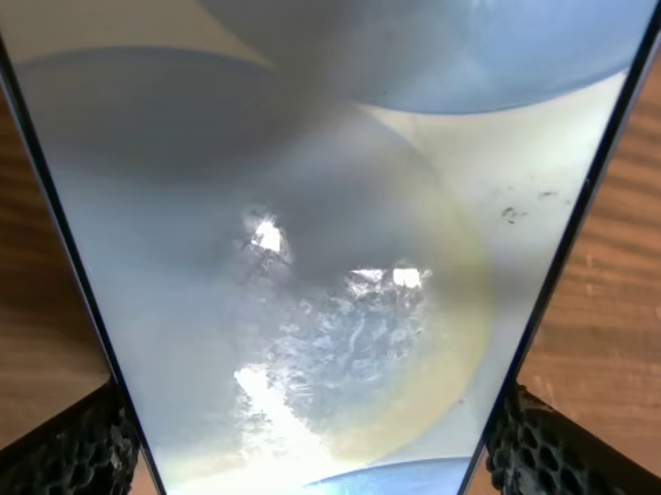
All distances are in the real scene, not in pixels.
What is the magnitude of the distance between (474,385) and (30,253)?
0.087m

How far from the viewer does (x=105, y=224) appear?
0.231ft

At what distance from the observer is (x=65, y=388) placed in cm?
9.5

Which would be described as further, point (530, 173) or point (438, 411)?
point (438, 411)

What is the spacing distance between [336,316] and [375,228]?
1.9 centimetres

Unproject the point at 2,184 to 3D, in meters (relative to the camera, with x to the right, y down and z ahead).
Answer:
(-0.051, -0.010, 0.068)

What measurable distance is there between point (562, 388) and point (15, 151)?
5.34 inches

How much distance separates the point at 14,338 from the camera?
0.085 meters

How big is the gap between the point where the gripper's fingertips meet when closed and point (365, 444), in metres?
0.016

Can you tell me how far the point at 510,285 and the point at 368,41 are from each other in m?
0.049

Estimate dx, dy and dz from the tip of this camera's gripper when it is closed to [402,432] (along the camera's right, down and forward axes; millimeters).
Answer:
(19, 7, 4)

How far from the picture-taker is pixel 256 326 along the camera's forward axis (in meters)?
0.083

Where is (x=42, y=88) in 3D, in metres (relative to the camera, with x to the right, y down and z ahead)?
(-0.039, -0.022, 0.059)

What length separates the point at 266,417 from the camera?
0.311 feet

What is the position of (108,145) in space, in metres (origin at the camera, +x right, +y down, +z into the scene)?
(-0.032, -0.015, 0.064)

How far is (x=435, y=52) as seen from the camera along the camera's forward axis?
0.061 m

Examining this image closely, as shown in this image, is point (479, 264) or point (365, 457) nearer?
point (479, 264)

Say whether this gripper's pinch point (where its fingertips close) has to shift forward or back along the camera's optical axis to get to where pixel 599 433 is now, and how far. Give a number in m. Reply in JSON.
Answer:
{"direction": "forward", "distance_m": 0.047}

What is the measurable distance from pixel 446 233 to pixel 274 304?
0.032 m

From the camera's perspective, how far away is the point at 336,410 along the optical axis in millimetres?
95

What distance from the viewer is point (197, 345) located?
84 millimetres

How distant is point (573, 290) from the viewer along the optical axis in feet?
0.327

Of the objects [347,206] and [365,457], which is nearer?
[347,206]

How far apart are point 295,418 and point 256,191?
53 millimetres

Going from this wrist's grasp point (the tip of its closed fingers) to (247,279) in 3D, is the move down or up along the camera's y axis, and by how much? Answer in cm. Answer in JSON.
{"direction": "up", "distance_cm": 2.8}
